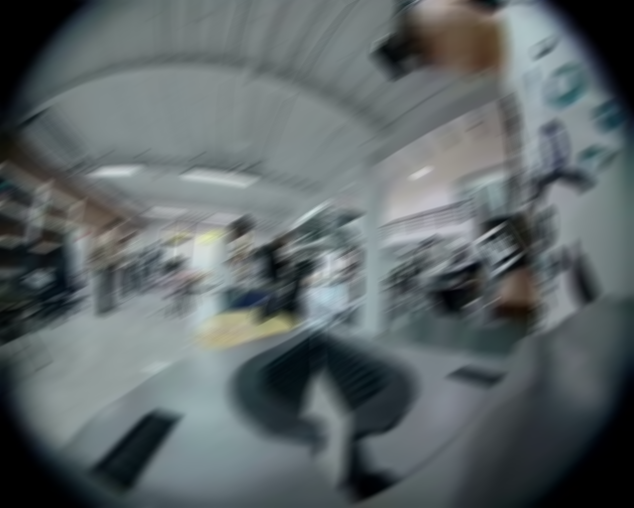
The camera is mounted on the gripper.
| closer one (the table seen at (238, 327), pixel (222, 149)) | The table seen at (238, 327) |
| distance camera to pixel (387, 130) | 1.5 meters |
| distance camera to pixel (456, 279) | 0.2 meters |
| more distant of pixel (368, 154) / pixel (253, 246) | Pixel (253, 246) |
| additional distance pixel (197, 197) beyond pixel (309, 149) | 1.4 meters |
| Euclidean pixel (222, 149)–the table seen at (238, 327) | 2.7 meters |
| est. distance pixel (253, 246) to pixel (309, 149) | 4.5 meters |
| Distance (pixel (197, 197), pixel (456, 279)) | 5.2 meters |
